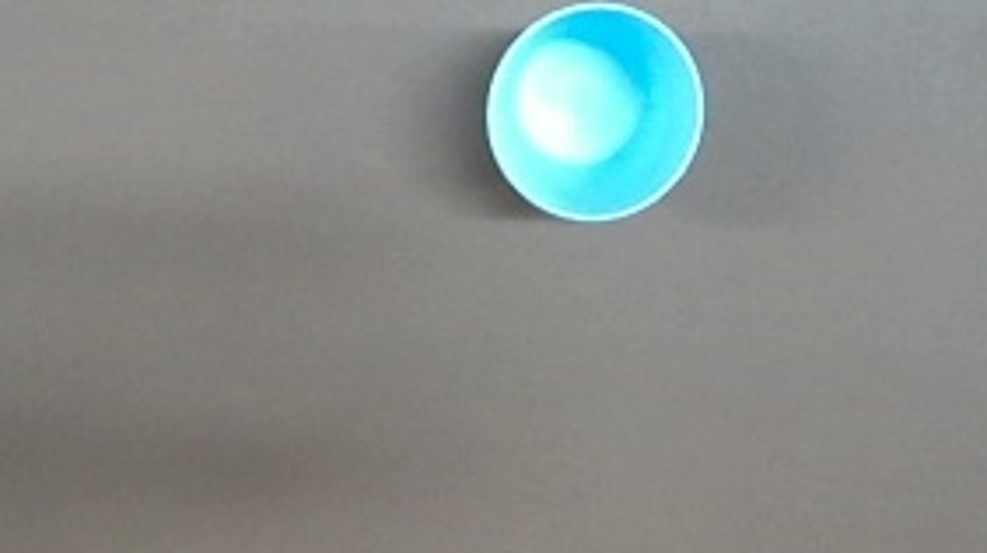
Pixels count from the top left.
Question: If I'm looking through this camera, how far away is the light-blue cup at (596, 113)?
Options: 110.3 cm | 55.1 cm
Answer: 55.1 cm

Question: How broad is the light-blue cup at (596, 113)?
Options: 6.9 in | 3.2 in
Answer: 3.2 in

